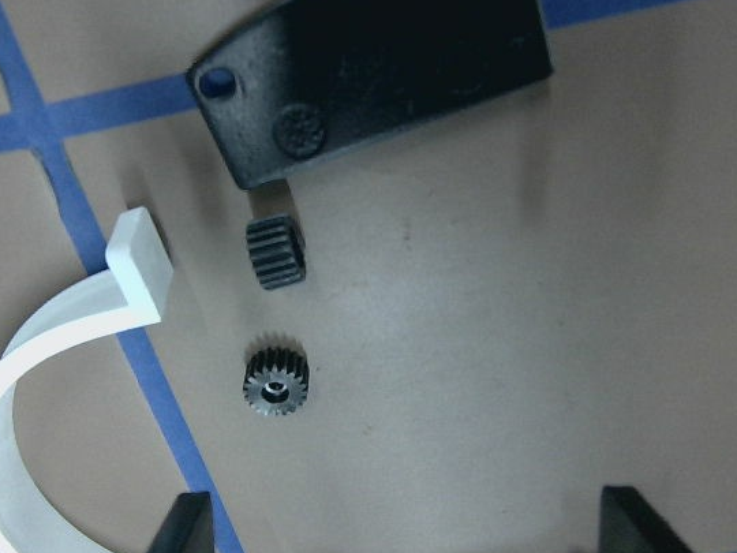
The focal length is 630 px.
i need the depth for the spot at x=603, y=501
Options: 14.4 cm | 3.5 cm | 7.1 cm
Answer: 14.4 cm
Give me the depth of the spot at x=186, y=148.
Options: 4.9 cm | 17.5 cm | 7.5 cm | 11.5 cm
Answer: 17.5 cm
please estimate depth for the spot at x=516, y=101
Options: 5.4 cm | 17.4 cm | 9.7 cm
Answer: 17.4 cm
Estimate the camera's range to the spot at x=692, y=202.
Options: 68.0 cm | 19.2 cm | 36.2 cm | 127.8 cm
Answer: 19.2 cm
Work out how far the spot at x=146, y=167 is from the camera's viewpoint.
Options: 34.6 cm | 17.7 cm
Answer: 17.7 cm
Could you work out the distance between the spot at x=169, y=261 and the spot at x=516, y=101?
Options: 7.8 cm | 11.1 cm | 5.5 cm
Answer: 11.1 cm
